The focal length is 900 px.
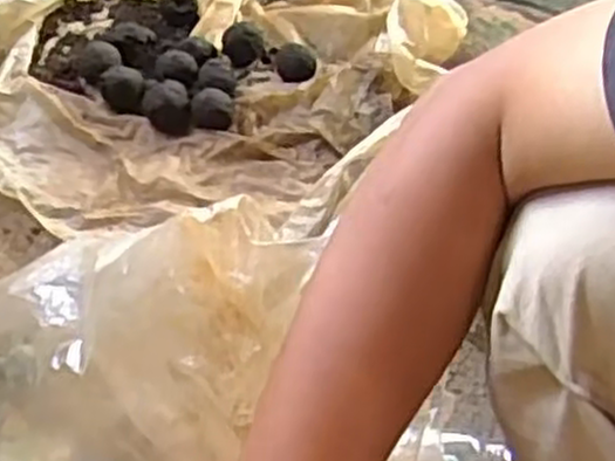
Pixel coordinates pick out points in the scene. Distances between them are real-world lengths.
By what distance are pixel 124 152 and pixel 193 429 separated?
520 millimetres

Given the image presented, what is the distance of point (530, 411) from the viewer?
35.0 cm

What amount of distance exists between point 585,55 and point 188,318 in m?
0.292

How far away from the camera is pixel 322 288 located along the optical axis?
0.360 meters

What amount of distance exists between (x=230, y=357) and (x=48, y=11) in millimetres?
805

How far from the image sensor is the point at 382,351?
343mm

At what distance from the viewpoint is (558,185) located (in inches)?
12.92

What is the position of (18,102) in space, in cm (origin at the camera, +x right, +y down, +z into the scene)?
(-33.6, -14.9, 104.1)

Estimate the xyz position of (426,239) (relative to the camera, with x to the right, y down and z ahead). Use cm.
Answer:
(4.5, 0.3, 34.0)

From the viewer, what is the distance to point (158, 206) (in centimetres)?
94.2

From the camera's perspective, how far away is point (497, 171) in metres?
0.336

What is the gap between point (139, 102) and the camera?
1.046m

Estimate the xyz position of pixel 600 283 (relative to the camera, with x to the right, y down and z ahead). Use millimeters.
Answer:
(99, 18, 304)

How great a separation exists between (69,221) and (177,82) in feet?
0.738

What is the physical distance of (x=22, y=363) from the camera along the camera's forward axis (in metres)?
0.708

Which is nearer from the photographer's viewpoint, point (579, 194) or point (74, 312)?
point (579, 194)

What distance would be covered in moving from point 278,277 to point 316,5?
74.2cm

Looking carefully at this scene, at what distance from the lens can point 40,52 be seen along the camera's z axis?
113.7 cm

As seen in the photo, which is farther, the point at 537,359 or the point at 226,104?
the point at 226,104

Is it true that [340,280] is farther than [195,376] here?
No

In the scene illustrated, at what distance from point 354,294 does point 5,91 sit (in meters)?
0.830

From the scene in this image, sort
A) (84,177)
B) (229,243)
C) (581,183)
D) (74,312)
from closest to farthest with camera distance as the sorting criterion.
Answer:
1. (581,183)
2. (229,243)
3. (74,312)
4. (84,177)

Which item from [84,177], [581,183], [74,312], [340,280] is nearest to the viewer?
[581,183]
